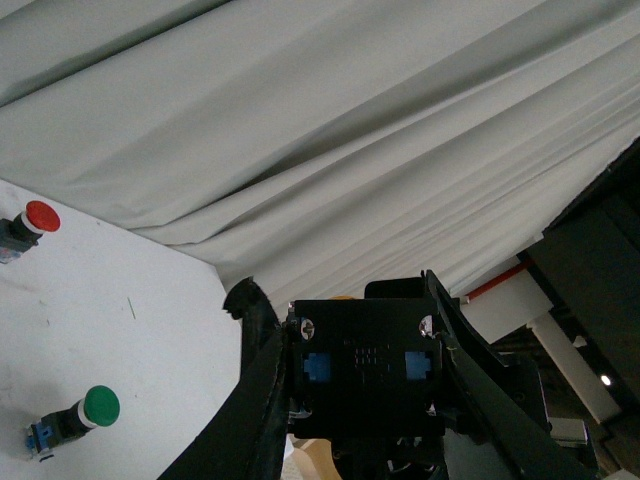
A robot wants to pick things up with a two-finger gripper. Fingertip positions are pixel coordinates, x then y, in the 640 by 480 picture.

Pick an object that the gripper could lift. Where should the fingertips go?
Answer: [[65, 390], [92, 448]]

